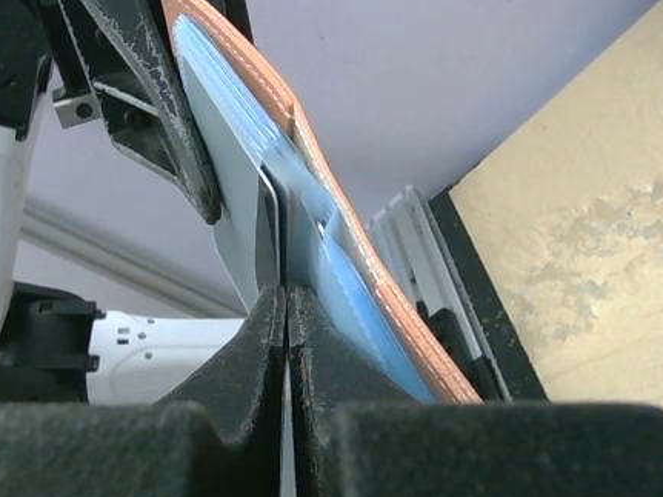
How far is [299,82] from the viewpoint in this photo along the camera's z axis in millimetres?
644

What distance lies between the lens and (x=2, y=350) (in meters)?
0.40

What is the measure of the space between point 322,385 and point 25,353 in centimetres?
38.7

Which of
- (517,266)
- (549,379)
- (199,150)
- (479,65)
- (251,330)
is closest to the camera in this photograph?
(251,330)

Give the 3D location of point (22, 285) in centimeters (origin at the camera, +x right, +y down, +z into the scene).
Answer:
(-23.2, 2.8, 43.7)

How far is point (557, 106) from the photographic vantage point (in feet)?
2.10

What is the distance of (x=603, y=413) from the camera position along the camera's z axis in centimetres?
3.6

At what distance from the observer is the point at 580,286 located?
1.732 feet

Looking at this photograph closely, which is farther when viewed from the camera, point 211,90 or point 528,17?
point 528,17

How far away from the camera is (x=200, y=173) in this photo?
0.536 feet

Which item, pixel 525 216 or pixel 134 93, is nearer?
pixel 134 93

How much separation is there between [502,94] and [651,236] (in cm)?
25.2

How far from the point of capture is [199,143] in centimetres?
16.4

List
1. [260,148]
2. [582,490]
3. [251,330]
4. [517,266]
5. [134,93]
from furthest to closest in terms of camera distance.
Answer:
[517,266], [134,93], [260,148], [251,330], [582,490]

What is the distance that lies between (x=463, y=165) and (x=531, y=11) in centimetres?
19.5

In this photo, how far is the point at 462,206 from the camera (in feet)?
2.26

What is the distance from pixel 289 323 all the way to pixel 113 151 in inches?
23.67

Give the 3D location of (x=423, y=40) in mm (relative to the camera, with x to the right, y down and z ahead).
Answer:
(95, -215, 626)

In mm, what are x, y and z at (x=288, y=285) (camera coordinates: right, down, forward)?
(-10, 9, 143)

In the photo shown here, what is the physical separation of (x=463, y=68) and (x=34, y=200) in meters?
0.51

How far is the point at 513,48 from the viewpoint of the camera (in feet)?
2.11

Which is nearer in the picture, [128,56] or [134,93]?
[128,56]

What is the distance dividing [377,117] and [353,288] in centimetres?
58.2
